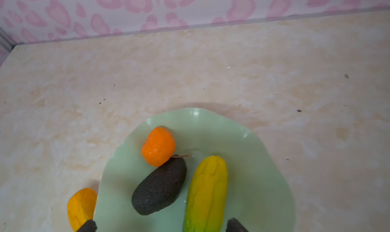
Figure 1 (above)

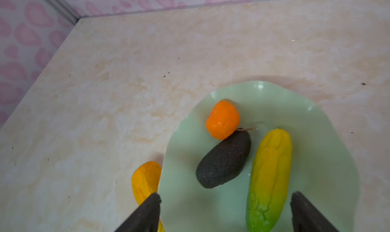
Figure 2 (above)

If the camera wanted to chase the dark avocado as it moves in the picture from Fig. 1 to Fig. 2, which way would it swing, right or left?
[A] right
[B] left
A

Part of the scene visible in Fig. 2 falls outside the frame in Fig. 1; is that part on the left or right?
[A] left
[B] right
A

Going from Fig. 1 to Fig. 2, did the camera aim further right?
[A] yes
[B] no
B

